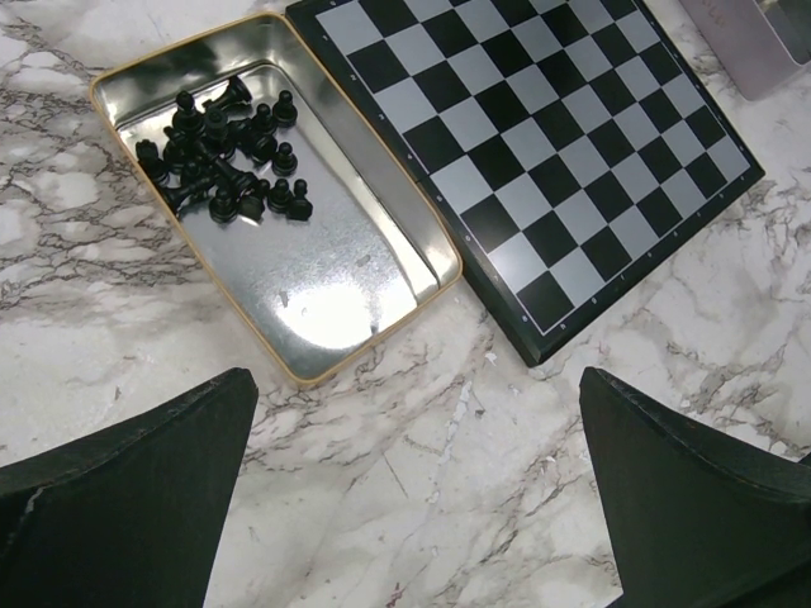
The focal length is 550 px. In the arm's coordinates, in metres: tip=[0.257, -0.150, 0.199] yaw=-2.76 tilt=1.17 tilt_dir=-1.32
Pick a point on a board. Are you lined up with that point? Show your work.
Board: at (539, 108)
Spot straight below the gripper: (330, 428)
Offset right in the picture ≈ 0.134 m
Offset up in the picture ≈ 0.229 m
Picture right, in the arm's axes = (cos(yaw), sin(yaw)) = (cos(-2.76), sin(-2.76)) = (-0.928, -0.372)
Picture up, in the arm's axes = (-sin(yaw), cos(yaw)) = (0.372, -0.928)
Move = offset right × picture right + offset up × picture up = 0.134 × (-0.928, -0.372) + 0.229 × (0.372, -0.928) = (-0.039, -0.262) m
Target = tip + move = (0.257, -0.150) + (-0.039, -0.262) = (0.218, -0.412) m
Distance to move = √((-0.039)² + (-0.262)²) = 0.265 m
Lined up (within 0.02 m)? 0.265 ≥ 0.02, so no
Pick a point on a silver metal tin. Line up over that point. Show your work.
Silver metal tin: at (327, 279)
Spot straight below the gripper: (330, 428)
Offset right in the picture ≈ -0.007 m
Offset up in the picture ≈ 0.089 m
Picture right, in the arm's axes = (cos(yaw), sin(yaw)) = (cos(-2.76), sin(-2.76)) = (-0.928, -0.372)
Picture up, in the arm's axes = (-sin(yaw), cos(yaw)) = (0.372, -0.928)
Move = offset right × picture right + offset up × picture up = -0.007 × (-0.928, -0.372) + 0.089 × (0.372, -0.928) = (0.040, -0.080) m
Target = tip + move = (0.257, -0.150) + (0.040, -0.080) = (0.297, -0.230) m
Distance to move = √(0.040² + (-0.080)²) = 0.089 m
Lined up before the move (within 0.02 m)? 0.089 ≥ 0.02, so no
